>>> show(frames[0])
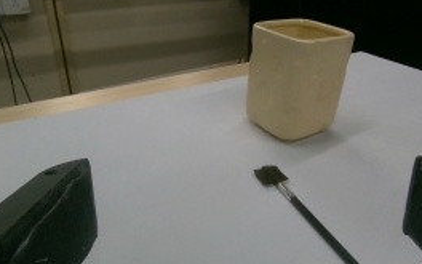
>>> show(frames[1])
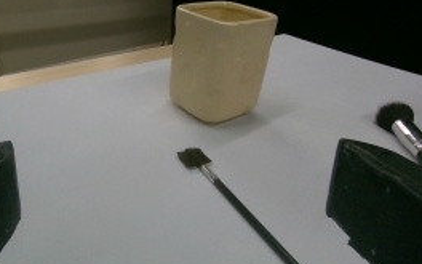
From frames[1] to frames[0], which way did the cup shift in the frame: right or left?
right
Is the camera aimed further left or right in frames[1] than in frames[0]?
right
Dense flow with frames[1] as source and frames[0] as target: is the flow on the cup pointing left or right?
right
